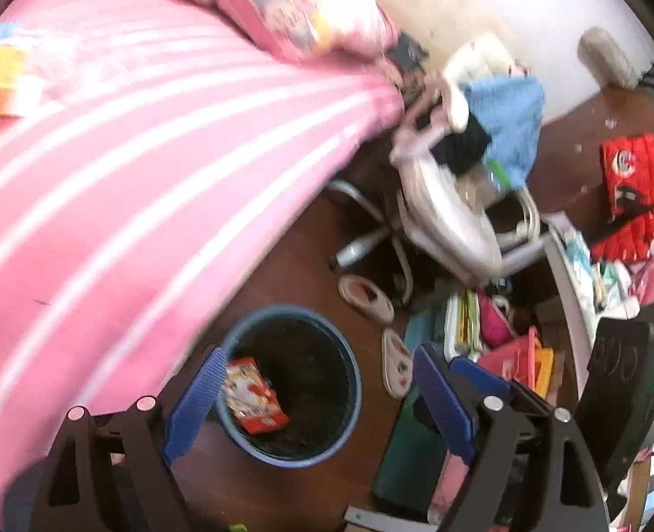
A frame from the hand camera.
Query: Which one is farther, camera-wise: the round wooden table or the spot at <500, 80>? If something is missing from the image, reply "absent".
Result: absent
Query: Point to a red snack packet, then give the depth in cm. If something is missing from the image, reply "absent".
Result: <255, 396>, 54.7 centimetres
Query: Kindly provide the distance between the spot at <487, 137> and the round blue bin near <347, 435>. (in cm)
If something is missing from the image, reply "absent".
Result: 104.3 centimetres
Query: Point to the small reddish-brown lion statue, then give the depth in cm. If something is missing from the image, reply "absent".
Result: absent
